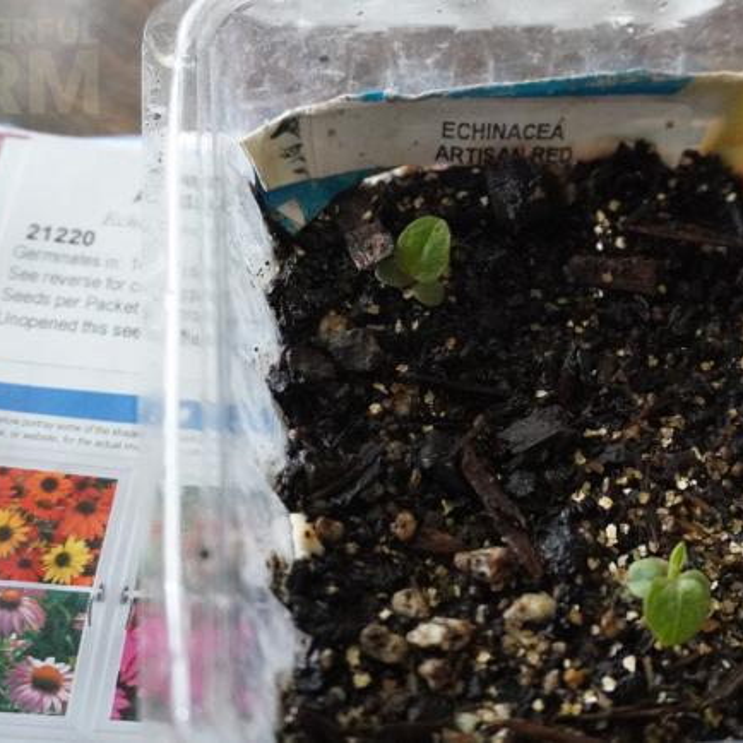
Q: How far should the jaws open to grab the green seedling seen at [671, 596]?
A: My estimate is 14 mm.
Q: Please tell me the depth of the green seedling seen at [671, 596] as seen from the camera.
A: Somewhere near 252 mm.
